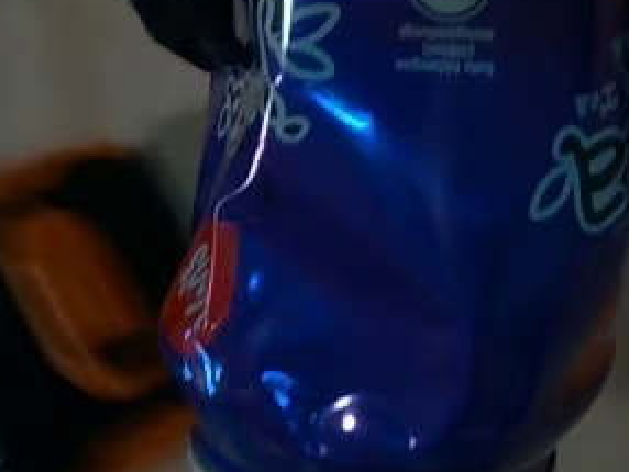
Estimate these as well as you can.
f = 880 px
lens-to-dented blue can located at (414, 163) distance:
3 inches
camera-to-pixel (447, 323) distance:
3 inches
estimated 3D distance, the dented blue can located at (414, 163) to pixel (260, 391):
1 inch
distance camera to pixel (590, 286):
3 inches
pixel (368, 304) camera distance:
3 inches
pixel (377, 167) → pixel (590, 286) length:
1 inch
